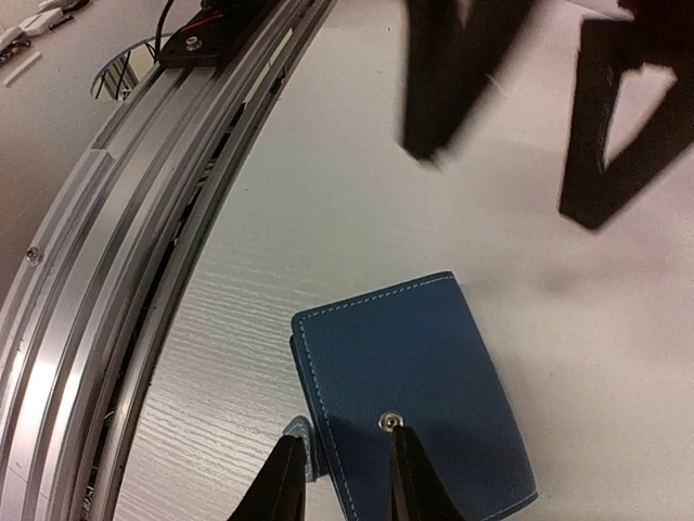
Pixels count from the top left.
How far apart are the jaw tips and the blue card holder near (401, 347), in centimeters? No need to be exact. Write numbers in words.
Answer:
six centimetres
What's the distance from my viewpoint to the metal rail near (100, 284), in centimeters? No need to be exact. Write numbers in words.
Answer:
seventeen centimetres
Where is the metal rail left-right relative to the gripper fingers, and how far, in centimeters? No need to be exact. Write numbers in words.
Answer:
thirteen centimetres left
